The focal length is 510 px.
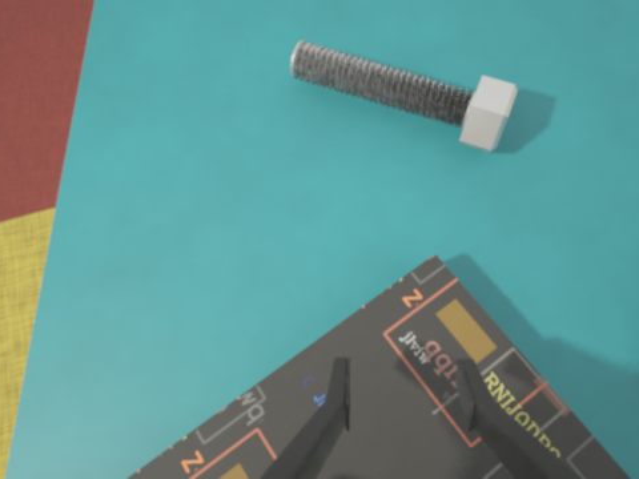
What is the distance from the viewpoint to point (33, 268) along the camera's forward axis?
9.96 inches

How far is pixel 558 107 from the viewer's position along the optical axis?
260mm

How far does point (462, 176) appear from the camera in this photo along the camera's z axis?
0.25m

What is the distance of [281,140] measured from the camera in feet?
0.88

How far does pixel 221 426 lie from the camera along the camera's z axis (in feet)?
0.65

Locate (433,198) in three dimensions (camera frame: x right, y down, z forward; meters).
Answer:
(0.055, -0.020, 0.247)

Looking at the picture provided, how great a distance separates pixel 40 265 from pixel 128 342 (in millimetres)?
62

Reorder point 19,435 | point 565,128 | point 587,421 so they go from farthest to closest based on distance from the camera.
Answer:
1. point 565,128
2. point 19,435
3. point 587,421

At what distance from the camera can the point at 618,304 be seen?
0.718ft

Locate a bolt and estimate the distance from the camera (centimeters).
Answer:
(410, 92), 24.6 centimeters

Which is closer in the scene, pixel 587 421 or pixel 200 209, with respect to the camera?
pixel 587 421

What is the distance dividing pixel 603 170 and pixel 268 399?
7.50 inches

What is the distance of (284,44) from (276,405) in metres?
0.20

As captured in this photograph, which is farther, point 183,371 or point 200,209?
point 200,209

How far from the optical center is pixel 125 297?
0.24m

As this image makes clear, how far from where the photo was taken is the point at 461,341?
202mm

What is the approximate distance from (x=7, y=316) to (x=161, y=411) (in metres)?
0.09

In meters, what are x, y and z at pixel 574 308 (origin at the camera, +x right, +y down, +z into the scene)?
(0.112, 0.030, 0.220)
